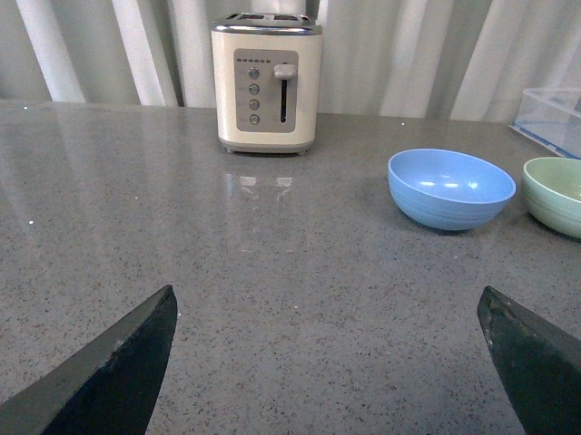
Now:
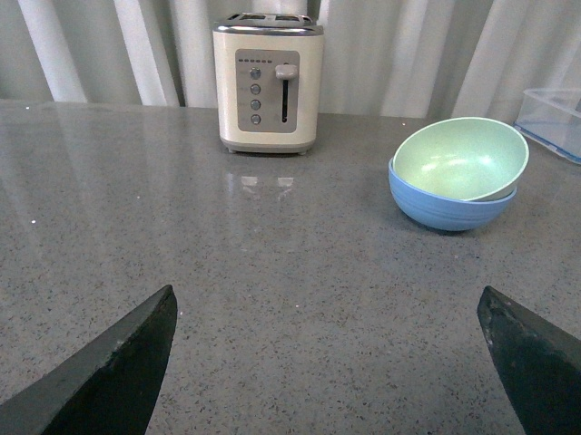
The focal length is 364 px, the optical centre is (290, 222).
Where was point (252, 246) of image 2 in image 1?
[251, 247]
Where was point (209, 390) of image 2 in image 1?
[207, 391]
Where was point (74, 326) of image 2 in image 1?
[72, 328]
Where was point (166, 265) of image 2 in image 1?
[164, 266]
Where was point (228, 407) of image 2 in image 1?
[226, 409]
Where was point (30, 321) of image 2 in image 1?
[27, 322]
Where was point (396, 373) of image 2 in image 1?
[395, 374]
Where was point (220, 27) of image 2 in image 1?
[218, 27]
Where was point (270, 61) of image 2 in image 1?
[268, 60]
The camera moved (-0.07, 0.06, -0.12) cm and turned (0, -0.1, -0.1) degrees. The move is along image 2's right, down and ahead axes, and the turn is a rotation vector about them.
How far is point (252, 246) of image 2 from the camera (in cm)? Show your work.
Match in image 1: (251, 247)
Lens distortion: small
With the camera's turn undone = (251, 247) rotated by (0, 0.1, 0.1) degrees = (252, 247)
Parallax in y = 247 − 246 = 1 px, too small to triangulate
Estimated depth ≈ 38.0 cm
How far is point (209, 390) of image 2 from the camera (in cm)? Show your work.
Match in image 1: (207, 391)
Lens distortion: small
With the camera's turn undone = (207, 391) rotated by (0, 0.1, 0.1) degrees = (207, 391)
Parallax in x = 207 − 209 = -2 px, too small to triangulate
Estimated depth ≈ 23.8 cm
